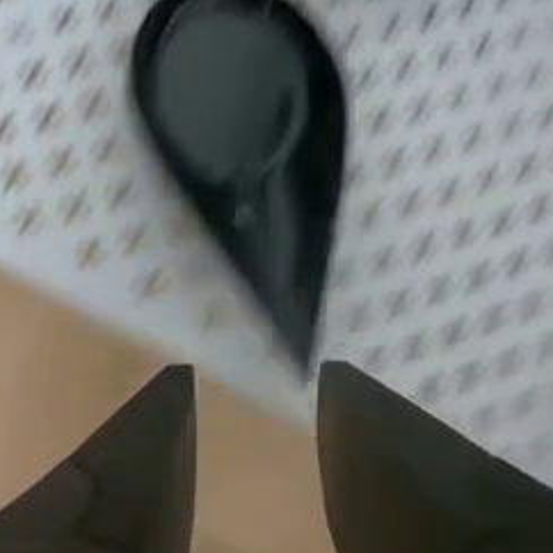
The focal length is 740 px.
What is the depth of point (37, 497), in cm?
6.5
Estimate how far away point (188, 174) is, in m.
0.17
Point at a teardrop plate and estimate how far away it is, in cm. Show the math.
Position in the image: (245, 124)
Opposite edges: (196, 209), (344, 111)
Apparent size = √((344 - 196)² + (209 - 111)²) = 178 px
Physical size ≈ 4.1 cm
Distance from the camera = focal length · physical size / apparent size = 740 · 4.1 / 178 = 17.0 cm
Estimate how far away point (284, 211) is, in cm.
16.3
